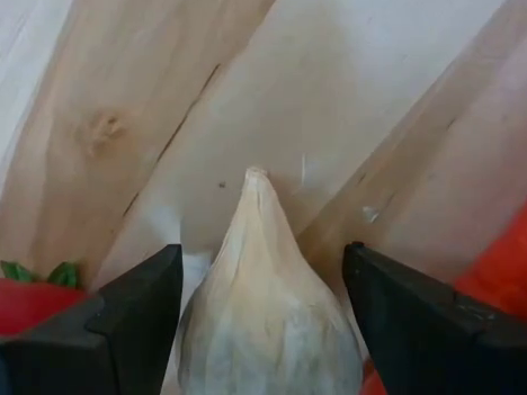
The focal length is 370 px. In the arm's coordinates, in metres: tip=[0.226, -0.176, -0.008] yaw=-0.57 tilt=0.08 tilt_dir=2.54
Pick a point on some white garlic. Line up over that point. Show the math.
White garlic: pixel (268, 342)
Going straight down, the gripper lands at: (266, 259)
Gap right in the picture ≈ 0.000 m
Gap up in the picture ≈ -0.008 m
Picture right, in the arm's axes = (cos(yaw), sin(yaw)) = (cos(-0.57), sin(-0.57)) = (0.842, -0.540)
Picture up, in the arm's axes = (-sin(yaw), cos(yaw)) = (0.540, 0.842)
Move = gap right × picture right + gap up × picture up = 0.000 × (0.842, -0.540) + (-0.008) × (0.540, 0.842) = (-0.004, -0.007) m
Goal = tip + move = (0.226, -0.176) + (-0.004, -0.007) = (0.222, -0.183) m
Distance to move = √((-0.004)² + (-0.007)²) = 0.008 m
Lined up to begin with (within 0.02 m)? 0.008 < 0.02, so yes
